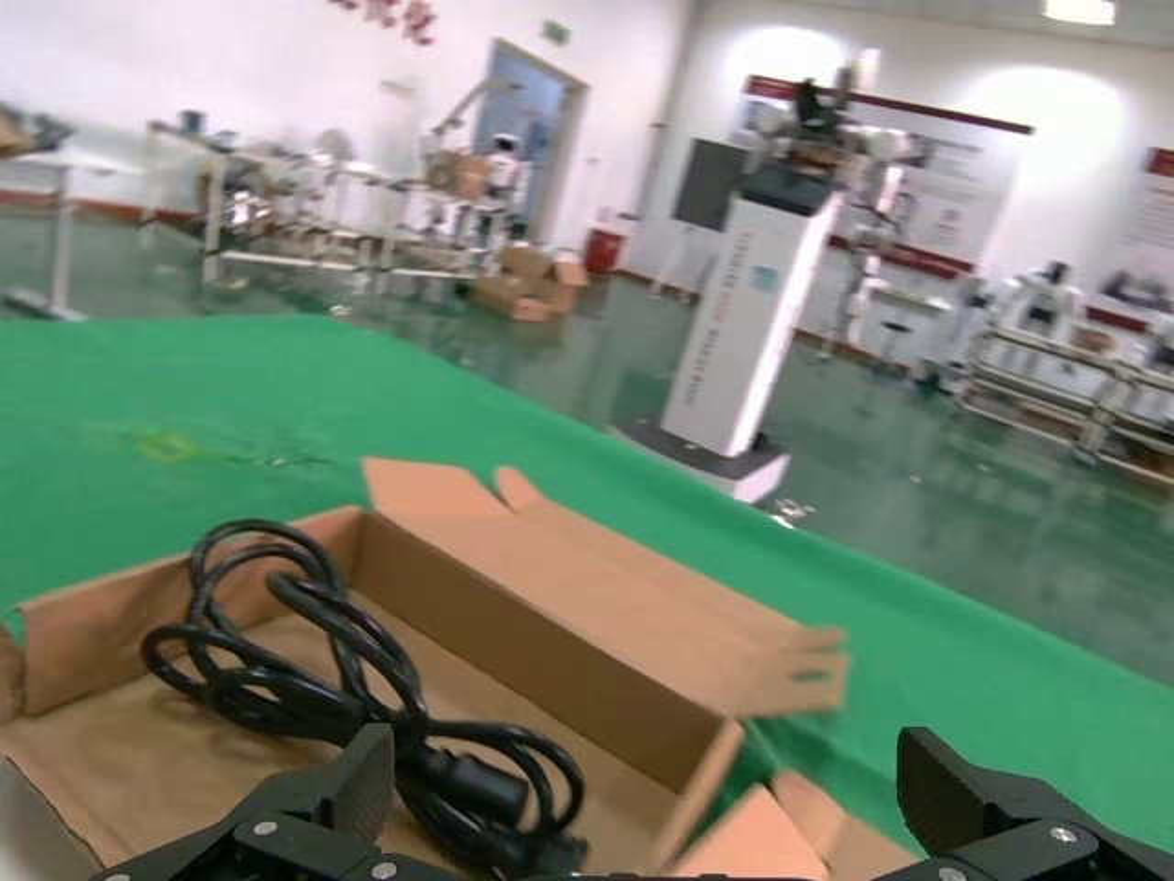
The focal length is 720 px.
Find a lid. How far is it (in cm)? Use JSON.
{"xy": [730, 669], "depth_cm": 40.7}
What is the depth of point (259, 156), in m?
4.036
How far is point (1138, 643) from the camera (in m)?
2.625
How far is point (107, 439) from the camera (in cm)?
50.9
